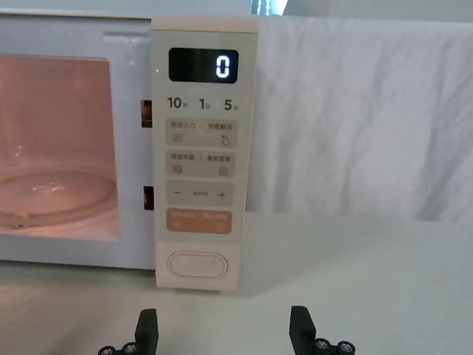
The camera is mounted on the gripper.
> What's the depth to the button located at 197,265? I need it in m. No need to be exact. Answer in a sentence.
The range from the camera to the button located at 197,265 is 0.32 m.
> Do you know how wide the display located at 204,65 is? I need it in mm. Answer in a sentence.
Side to side, the width of the display located at 204,65 is about 24 mm.
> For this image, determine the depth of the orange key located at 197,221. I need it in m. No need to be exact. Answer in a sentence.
From the lens, the orange key located at 197,221 is about 0.30 m away.
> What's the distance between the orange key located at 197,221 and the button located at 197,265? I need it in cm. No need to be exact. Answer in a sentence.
distance from the orange key located at 197,221 to the button located at 197,265 is roughly 5 cm
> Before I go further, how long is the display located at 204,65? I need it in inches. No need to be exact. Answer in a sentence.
Measured end to end, the display located at 204,65 is approximately 2 in.
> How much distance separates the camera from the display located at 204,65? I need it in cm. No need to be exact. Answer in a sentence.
Relative to the camera, the display located at 204,65 sits at a depth of 25 cm.
